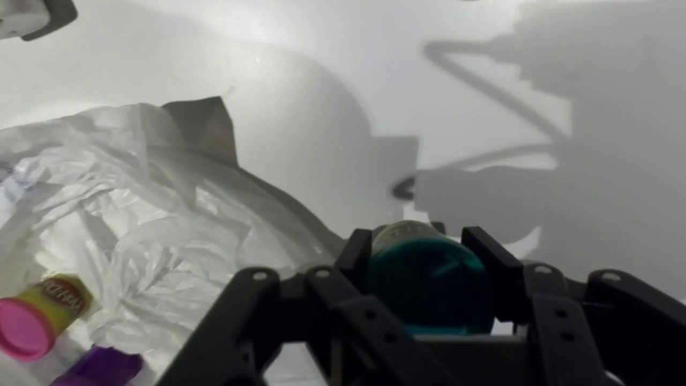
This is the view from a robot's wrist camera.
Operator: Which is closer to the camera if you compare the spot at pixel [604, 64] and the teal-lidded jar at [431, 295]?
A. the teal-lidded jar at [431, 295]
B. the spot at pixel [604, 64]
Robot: A.
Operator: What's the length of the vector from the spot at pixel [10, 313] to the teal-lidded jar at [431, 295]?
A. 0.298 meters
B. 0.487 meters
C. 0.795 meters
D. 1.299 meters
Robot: A.
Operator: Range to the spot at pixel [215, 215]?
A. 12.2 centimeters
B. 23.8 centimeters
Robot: B.
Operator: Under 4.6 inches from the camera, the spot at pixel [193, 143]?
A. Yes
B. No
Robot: B.
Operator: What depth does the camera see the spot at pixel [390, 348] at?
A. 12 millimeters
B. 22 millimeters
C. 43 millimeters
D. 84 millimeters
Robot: D.
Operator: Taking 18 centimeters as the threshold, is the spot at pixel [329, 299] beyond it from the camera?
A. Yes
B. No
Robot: B.
